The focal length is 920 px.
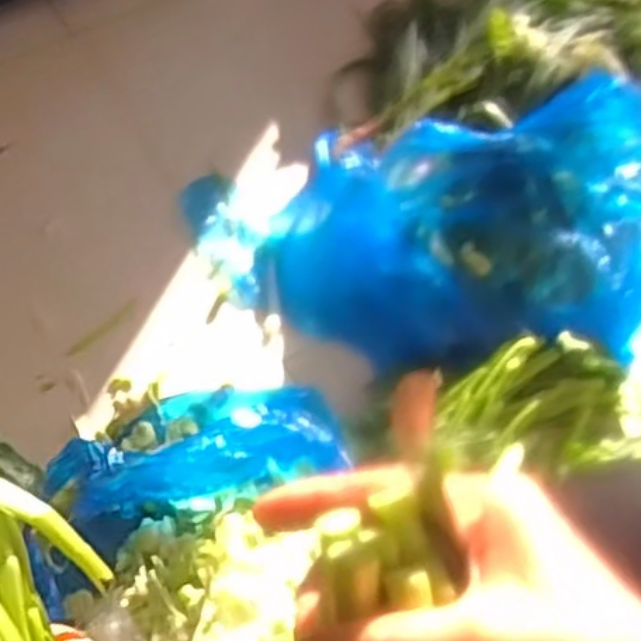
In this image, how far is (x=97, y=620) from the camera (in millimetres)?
802

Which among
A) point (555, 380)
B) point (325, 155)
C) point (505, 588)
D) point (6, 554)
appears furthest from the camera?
point (325, 155)

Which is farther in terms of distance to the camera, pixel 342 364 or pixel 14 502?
pixel 342 364

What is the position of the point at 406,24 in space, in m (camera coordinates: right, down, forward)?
(0.111, -0.379, 1.175)

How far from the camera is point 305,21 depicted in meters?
1.223

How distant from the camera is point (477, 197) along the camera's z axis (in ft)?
3.160

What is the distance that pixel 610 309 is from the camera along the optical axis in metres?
0.916

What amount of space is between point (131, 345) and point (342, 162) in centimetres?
30.9

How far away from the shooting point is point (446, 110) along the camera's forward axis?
39.82 inches

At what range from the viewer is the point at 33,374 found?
3.243ft

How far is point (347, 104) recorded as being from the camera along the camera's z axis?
1141 mm

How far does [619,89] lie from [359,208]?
0.299 metres

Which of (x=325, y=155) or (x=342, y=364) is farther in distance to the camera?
(x=325, y=155)

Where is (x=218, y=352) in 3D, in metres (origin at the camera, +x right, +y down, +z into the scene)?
(-0.111, 0.034, 1.005)

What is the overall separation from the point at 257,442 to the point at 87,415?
201 millimetres

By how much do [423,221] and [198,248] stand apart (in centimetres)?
26.3

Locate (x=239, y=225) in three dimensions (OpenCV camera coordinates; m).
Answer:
(-0.093, -0.110, 1.063)

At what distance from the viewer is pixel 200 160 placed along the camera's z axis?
110.6 centimetres

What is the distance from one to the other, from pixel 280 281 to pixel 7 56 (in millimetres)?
519

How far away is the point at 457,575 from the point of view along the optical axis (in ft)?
0.964

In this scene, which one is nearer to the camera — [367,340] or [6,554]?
[6,554]

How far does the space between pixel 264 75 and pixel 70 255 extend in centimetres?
34.3

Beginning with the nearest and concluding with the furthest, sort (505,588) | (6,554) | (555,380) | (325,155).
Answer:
(505,588), (6,554), (555,380), (325,155)
